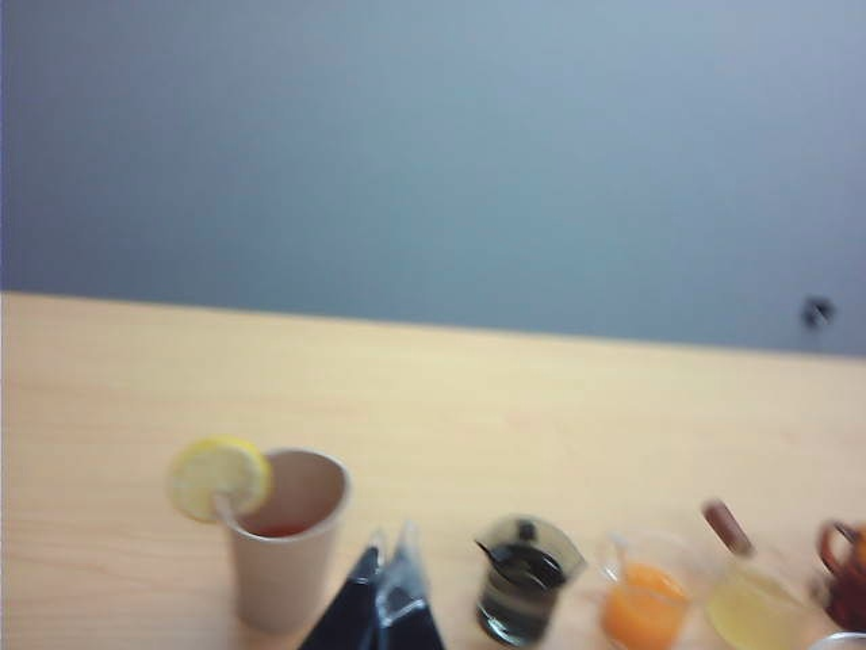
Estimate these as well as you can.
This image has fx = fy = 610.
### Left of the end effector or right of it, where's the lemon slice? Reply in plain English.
Left!

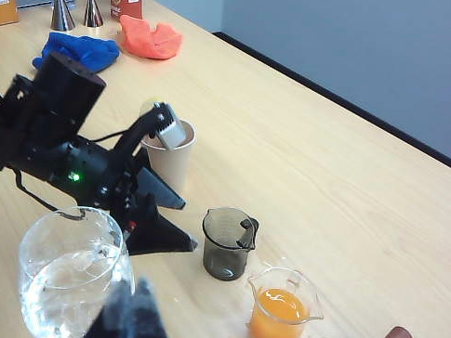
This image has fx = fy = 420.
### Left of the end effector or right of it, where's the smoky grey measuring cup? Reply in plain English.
Right!

